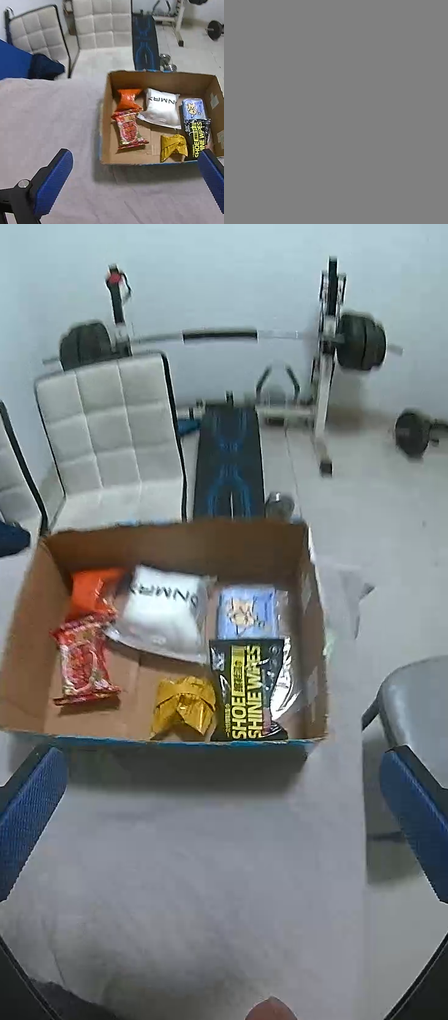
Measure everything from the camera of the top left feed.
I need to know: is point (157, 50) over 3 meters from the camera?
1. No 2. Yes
1

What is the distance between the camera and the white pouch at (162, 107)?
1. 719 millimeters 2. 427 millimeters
2

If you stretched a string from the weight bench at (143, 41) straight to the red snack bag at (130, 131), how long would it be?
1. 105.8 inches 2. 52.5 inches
2

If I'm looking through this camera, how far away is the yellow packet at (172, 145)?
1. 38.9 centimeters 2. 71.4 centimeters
1

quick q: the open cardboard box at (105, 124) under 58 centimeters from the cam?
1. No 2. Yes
2

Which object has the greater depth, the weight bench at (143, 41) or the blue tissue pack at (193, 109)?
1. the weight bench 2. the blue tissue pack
1

